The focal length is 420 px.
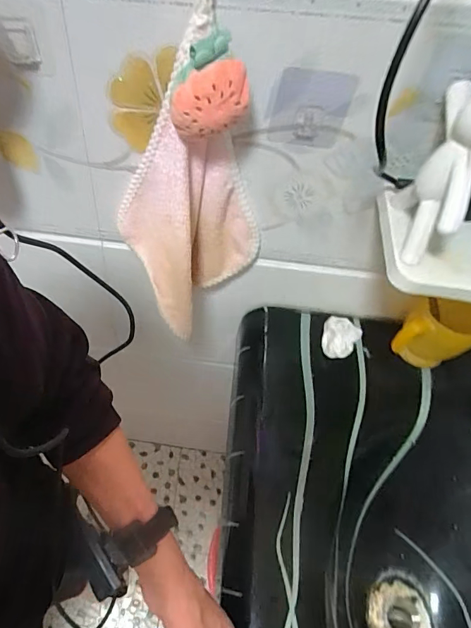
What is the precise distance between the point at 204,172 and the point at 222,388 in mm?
537

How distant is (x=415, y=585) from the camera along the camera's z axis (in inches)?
23.34

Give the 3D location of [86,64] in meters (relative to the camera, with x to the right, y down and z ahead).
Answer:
(-0.147, -0.229, 0.397)

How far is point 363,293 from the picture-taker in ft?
2.086

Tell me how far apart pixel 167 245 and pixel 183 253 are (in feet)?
0.082

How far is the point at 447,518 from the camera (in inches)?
23.89

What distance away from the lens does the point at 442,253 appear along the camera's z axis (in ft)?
1.442

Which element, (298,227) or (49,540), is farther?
(298,227)

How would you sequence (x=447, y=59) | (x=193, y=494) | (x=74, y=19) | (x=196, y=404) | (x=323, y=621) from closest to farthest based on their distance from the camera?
(x=74, y=19), (x=447, y=59), (x=323, y=621), (x=196, y=404), (x=193, y=494)

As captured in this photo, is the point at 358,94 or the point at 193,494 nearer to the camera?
the point at 358,94

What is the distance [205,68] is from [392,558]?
64.6cm

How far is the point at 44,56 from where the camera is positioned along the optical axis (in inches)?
15.23

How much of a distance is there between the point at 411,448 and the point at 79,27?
24.73 inches

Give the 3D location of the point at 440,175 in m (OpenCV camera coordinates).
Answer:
(0.157, -0.107, 0.393)

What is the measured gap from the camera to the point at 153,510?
14.81 inches

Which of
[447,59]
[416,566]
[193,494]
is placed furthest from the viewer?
[193,494]

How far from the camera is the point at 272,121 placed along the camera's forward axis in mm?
441

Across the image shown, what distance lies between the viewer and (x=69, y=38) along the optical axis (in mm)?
378

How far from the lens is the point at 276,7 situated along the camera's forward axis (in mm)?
367

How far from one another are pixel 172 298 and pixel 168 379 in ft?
1.258

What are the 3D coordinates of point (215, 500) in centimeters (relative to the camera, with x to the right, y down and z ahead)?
(-7.9, 56.8, 120.0)

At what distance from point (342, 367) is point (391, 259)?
224 mm

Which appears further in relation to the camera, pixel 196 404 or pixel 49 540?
pixel 196 404
